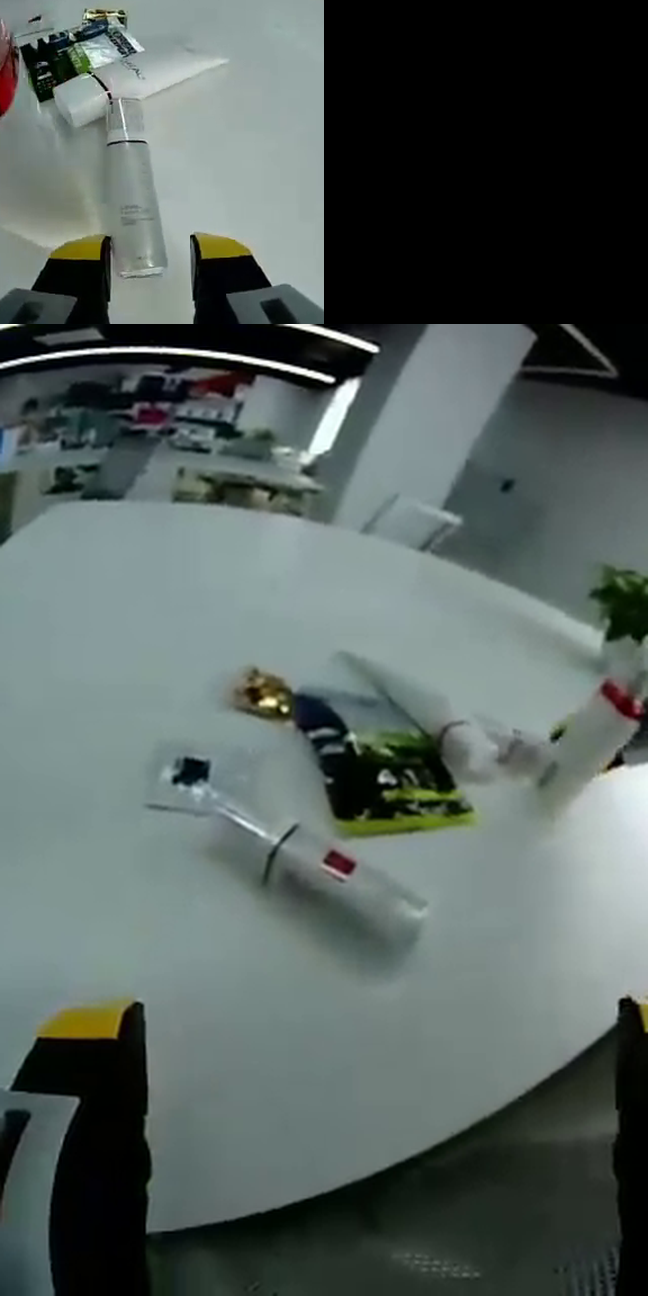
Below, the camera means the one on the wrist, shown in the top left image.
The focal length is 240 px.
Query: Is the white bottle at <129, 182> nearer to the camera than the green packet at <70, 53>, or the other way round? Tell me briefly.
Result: Looks like the white bottle.
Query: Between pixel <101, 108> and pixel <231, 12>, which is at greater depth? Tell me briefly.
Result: Pixel <231, 12>, I'd say.
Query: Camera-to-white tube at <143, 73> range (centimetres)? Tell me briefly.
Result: Looks like 18.7 centimetres.
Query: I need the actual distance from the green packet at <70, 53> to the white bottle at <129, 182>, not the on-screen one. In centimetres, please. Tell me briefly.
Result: Best guess: 17.8 centimetres.
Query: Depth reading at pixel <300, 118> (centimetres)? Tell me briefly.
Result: Close to 21.2 centimetres.
